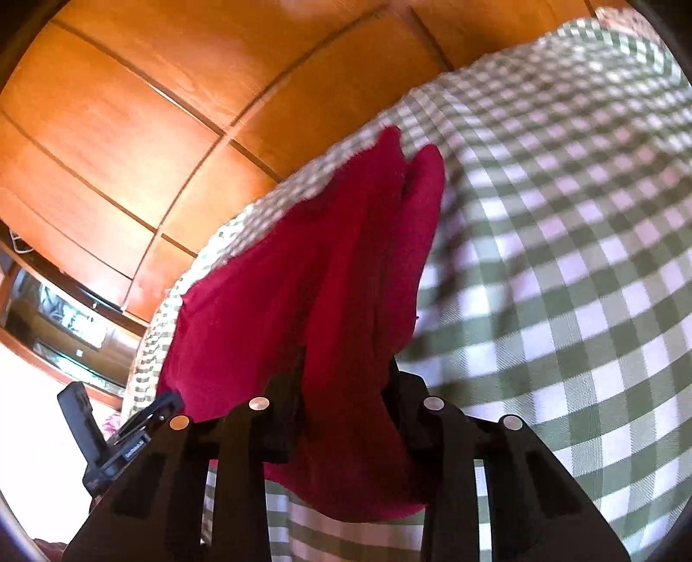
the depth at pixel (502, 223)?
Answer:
About 13.3 centimeters
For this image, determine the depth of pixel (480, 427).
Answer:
About 7.2 centimeters
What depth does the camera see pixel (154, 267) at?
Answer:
About 73.7 centimeters
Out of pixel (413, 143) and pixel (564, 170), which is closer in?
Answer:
Pixel (564, 170)
